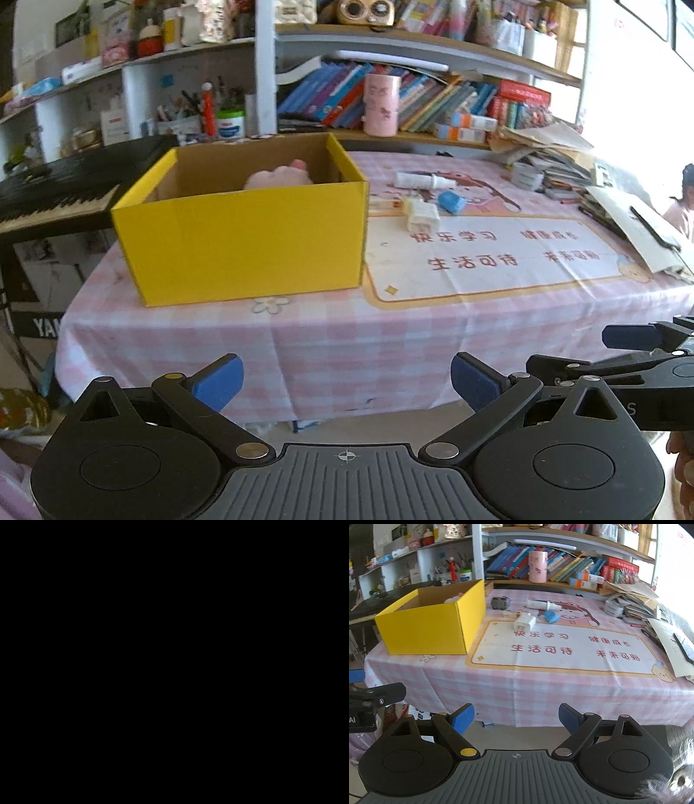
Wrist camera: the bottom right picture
1. How wide is the white charger at 525,622 from the gripper's point of view?
4.6 cm
2. Which object has the greater depth, the dark round gadget at 500,603 or the yellow cardboard box at 435,625?
The dark round gadget
